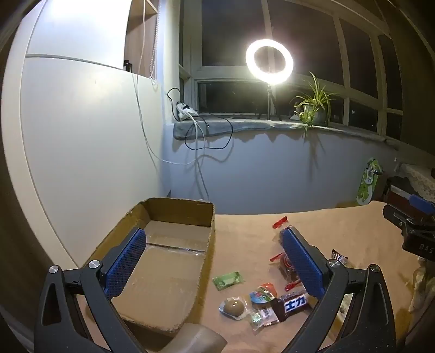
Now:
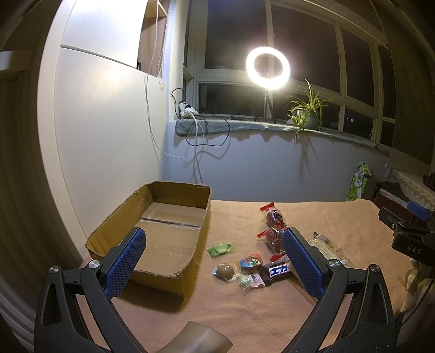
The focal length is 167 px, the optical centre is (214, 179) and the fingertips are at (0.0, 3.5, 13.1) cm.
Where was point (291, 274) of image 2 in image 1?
[308, 306]
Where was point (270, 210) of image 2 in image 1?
[283, 227]
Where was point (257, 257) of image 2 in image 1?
[270, 288]
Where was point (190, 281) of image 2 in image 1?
[193, 319]
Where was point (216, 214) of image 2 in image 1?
[222, 234]
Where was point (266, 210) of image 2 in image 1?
[279, 227]
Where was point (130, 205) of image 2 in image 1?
[123, 229]
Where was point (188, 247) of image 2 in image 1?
[190, 280]
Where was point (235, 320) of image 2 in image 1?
out of view
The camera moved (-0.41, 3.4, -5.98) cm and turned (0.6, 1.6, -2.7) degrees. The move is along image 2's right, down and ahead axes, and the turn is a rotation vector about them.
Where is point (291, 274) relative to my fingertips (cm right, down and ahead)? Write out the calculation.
In image 1: (308, 306)
Lens distortion: too large to triangulate
Estimated depth ≈ 22.5 cm
Right of the camera ≈ 13.0 cm
Down from the camera ≈ 15.9 cm
From the fingertips = (right, down, depth) − fingertips = (13.0, 15.9, 22.5) − (0.0, 3.5, 13.1) = (13.0, 12.4, 9.4) cm
Would closing now pinch that exact spot? no
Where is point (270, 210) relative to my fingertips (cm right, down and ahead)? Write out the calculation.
In image 1: (283, 227)
Lens distortion: too large to triangulate
Estimated depth ≈ 35.9 cm
Right of the camera ≈ 12.7 cm
Down from the camera ≈ 7.0 cm
From the fingertips = (right, down, depth) − fingertips = (12.7, 7.0, 35.9) − (0.0, 3.5, 13.1) = (12.7, 3.5, 22.8) cm
Would closing now pinch that exact spot? no
